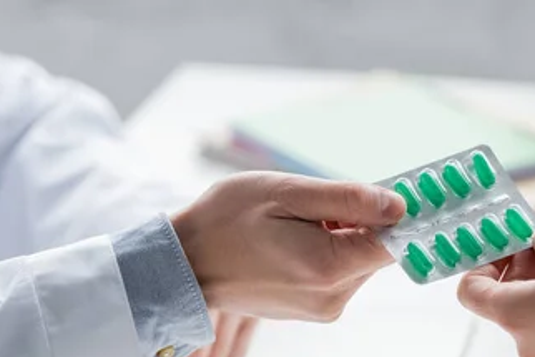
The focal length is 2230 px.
[request] Which is at a greater distance from the camera, the blister pack of pills or the green notebook located at column 387, row 135?
[reply] green notebook
[request] Point column 153, row 243 — depth? (Unit: inches)
[reply] 47.5
[request] Say how far the green notebook located at column 387, row 135 is from the blister pack of pills located at column 457, row 216. (Unit: inches)
[reply] 15.6
[request] In terms of distance to the camera, which is greater: point column 2, row 130 or point column 366, row 200?
[reply] point column 2, row 130
[request] Checking: how far is point column 402, row 196 from my camera right now? (Unit: inches)
[reply] 47.0
[request] how far apart point column 366, row 200 and point column 2, row 130
(Unit: inches)
[reply] 16.2
